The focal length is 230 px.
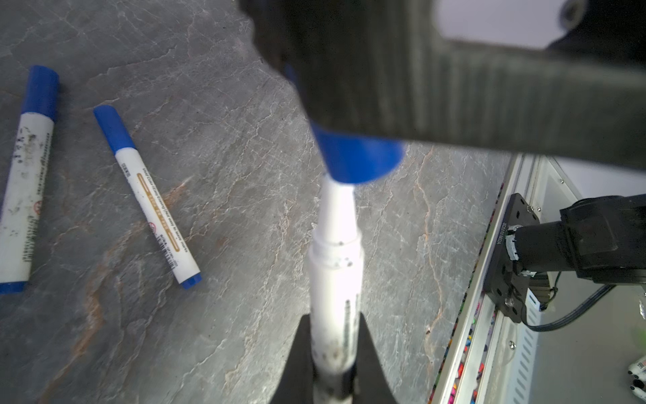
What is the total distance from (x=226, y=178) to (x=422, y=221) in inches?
9.01

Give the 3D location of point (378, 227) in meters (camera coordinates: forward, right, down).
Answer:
(0.255, 0.057, 0.029)

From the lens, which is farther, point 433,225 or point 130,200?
point 433,225

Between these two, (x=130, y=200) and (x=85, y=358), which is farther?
(x=130, y=200)

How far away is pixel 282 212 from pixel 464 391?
27.4 centimetres

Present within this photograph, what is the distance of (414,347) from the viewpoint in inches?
9.25

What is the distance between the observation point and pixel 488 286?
302 mm

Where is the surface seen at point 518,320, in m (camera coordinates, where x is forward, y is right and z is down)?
(0.310, 0.261, 0.155)

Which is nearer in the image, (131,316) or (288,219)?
(131,316)

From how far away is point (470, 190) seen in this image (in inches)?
13.72

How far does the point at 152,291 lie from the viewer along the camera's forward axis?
15.8cm

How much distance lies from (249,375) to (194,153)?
169 mm

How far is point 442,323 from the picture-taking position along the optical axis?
26.0cm

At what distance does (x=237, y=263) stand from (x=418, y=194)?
227 mm

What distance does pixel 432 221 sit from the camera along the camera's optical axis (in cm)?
29.5

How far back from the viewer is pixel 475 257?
1.029 feet

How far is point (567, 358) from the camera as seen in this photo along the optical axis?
13.48 inches
